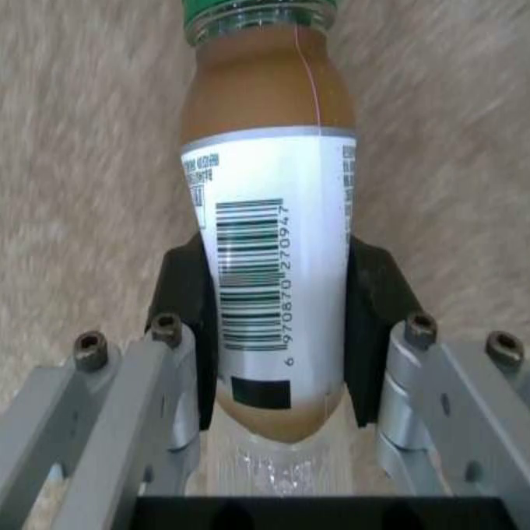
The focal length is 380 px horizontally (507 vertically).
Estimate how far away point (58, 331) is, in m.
0.18
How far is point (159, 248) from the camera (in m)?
0.17
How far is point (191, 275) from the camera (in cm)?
10.5
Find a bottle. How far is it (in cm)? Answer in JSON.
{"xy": [268, 139], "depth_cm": 9.4}
